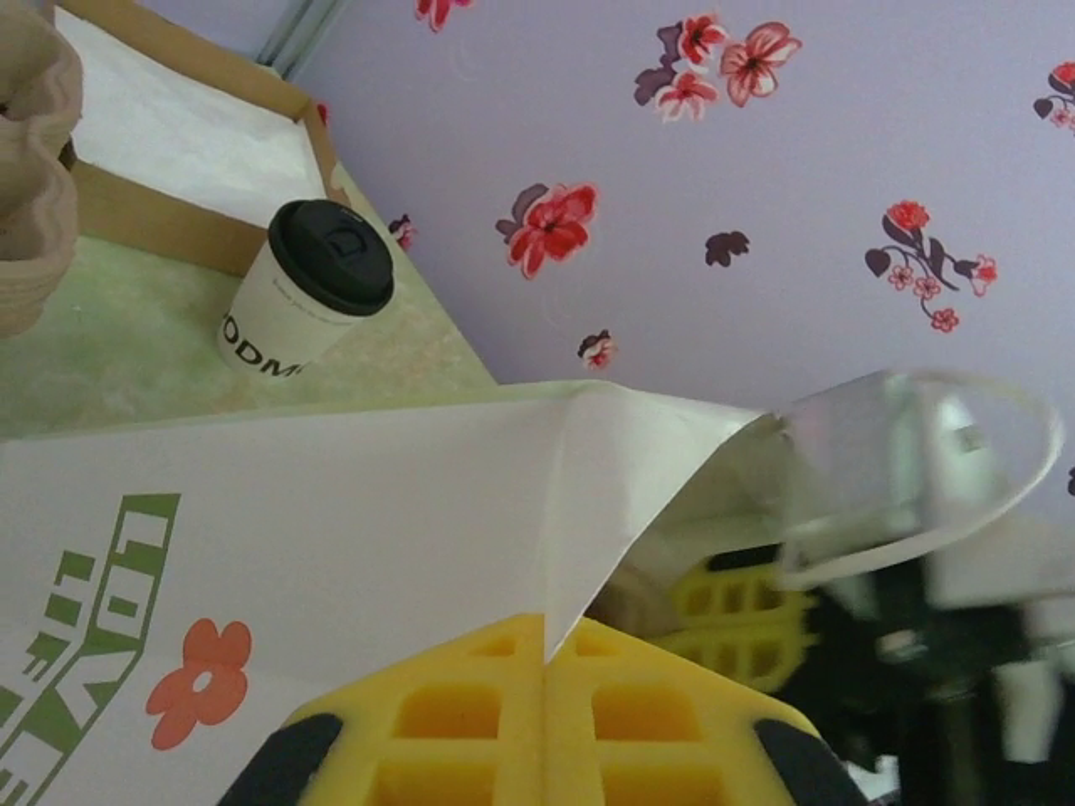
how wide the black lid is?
It's about 3.4 inches across.

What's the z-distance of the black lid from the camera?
Roughly 15.7 inches.

